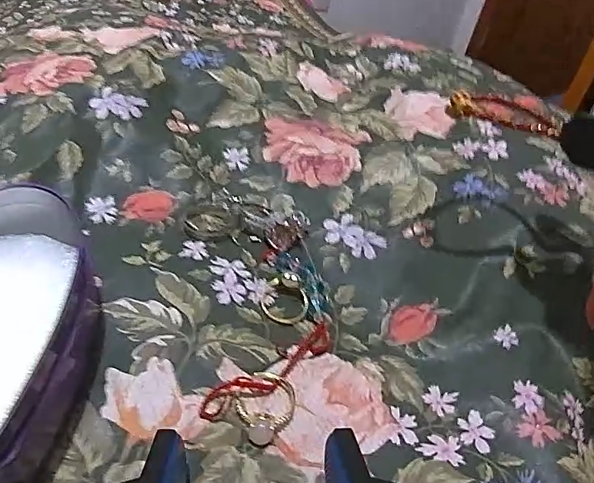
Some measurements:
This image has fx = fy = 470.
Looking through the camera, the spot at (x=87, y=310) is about 0.14m away.
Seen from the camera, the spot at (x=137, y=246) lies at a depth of 0.19m.
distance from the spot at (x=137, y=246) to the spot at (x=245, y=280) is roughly 0.05m
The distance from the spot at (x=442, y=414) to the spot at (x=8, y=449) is 0.14m.
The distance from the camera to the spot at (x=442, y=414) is 0.15m.
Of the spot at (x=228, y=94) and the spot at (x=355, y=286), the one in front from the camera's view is the spot at (x=355, y=286).
